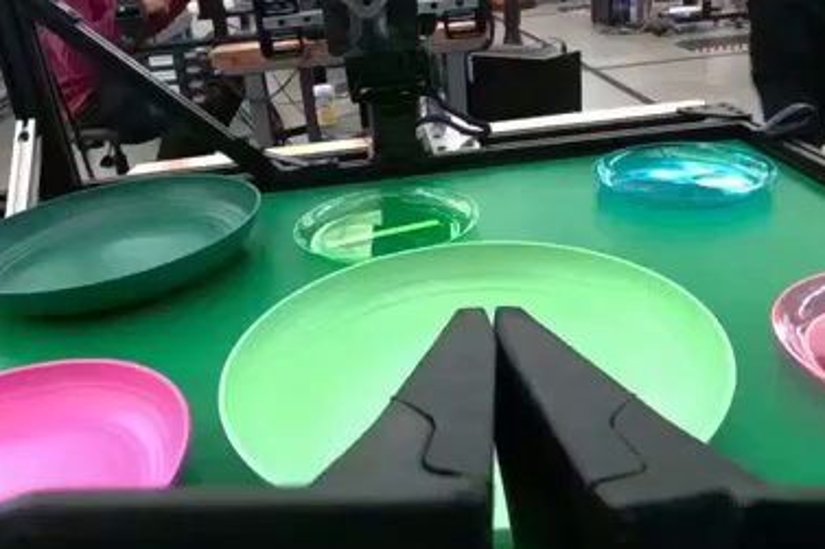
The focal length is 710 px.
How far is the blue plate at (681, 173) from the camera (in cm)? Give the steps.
True size ~ 14.9 cm
Opposite edges: (598, 173), (775, 173)
Size in pixels = 775 - 598 = 177 px
Depth = focal length * true size / size in pixels = 710 * 14.9 / 177 = 59.8 cm
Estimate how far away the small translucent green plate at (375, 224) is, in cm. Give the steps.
True size ~ 15.5 cm
Opposite edges: (298, 240), (473, 202)
Size in pixels = sqrt((473 - 298)**2 + (240 - 202)**2) = 179 px
Depth = focal length * true size / size in pixels = 710 * 15.5 / 179 = 61.5 cm
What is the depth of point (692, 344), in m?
0.36
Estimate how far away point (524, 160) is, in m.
0.74
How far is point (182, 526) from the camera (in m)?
0.04
